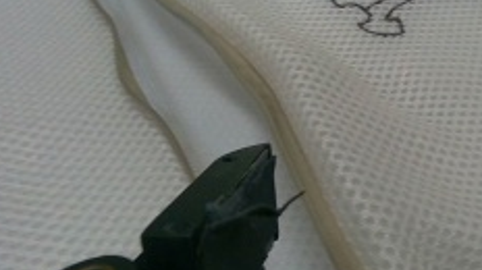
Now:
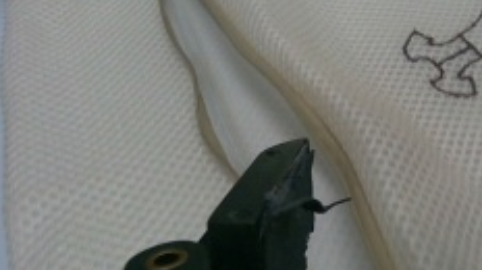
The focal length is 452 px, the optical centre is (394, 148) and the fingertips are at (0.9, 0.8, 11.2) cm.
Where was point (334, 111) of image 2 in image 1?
[261, 51]
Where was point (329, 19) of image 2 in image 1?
out of view
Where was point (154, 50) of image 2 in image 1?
[73, 12]
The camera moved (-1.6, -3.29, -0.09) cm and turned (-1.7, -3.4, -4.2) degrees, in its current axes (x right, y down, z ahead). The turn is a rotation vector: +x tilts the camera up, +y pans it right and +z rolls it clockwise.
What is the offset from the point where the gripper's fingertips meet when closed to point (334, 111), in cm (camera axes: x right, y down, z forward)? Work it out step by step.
Same point in image 1: (261, 51)
Lens distortion: small
Without the rotation = (261, 51) rotated by (1.7, 3.4, 4.2) degrees = (297, 30)
Disparity in y = 30 - 111 = -81 px
Pixels from centre = 30 - 148 = -118 px
Depth = (focal length * move down - pixels from centre * move ahead) / disparity = (452 * (-3.29) - (-118) * (-0.09)) / (-81) = (-1487.08 - 10.62) / (-81) = -1497.7 / (-81) = 18.5 cm
Right of the camera = (x - centre x) * depth / focal length = (334 - 394) * 18.5 / 452 = -2.5 cm
Down from the camera = (y - centre y) * depth / focal length = (111 - 148) * 18.5 / 452 = -1.5 cm
Offset = (right, down, depth) - fingertips = (-2.5, -1.5, 18.5) - (0.9, 0.8, 11.2) = (-3.4, -2.3, 7.3) cm
Between the fingers? no
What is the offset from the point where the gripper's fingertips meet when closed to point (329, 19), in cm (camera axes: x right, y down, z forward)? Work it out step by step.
Same point in image 1: out of view, so can't triangulate
Depth by eye ~ 22.4 cm
Right of the camera = (x - centre x) * depth / focal length = (329 - 394) * 22.4 / 452 = -3.2 cm
Down from the camera = (y - centre y) * depth / focal length = (19 - 148) * 22.4 / 452 = -6.4 cm
Offset = (right, down, depth) - fingertips = (-3.2, -6.4, 22.4) - (0.9, 0.8, 11.2) = (-4.1, -7.2, 11.2) cm
Between the fingers? no
